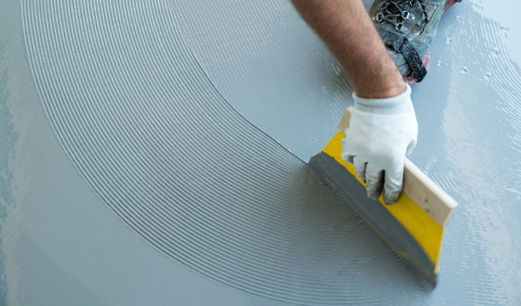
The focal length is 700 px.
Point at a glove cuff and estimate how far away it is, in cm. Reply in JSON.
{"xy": [385, 104], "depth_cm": 107.0}
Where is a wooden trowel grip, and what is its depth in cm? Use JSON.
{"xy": [420, 187], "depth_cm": 107.3}
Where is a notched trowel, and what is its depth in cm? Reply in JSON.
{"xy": [397, 218], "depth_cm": 117.5}
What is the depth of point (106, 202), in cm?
125.8
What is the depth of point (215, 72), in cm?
141.0
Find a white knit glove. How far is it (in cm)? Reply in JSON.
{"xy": [380, 142], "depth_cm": 107.8}
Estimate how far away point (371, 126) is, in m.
1.080
